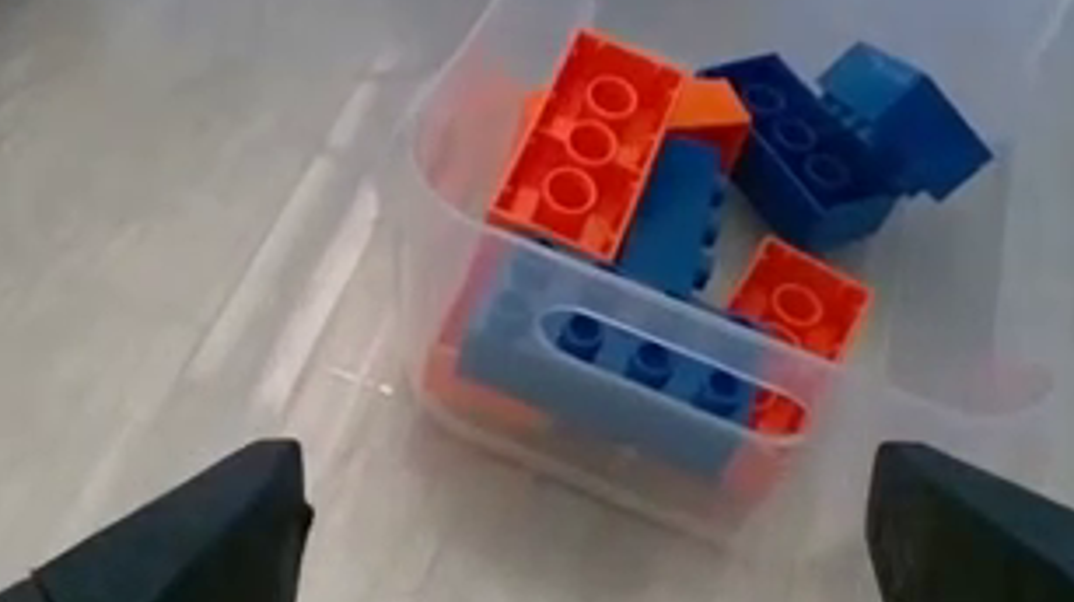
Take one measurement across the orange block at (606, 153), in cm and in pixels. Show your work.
Actual size ≈ 3.1 cm
Edge pixels: (534, 124), (648, 170)
Size in the image = √((648 - 534)² + (170 - 124)²) = 123 px
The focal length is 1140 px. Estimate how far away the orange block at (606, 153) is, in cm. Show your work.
Distance = focal length × actual size / size in the image = 1140 × 3.1 / 123 = 28.7 cm
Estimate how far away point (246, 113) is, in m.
0.348
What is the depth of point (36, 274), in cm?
29.8
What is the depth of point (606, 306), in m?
0.220
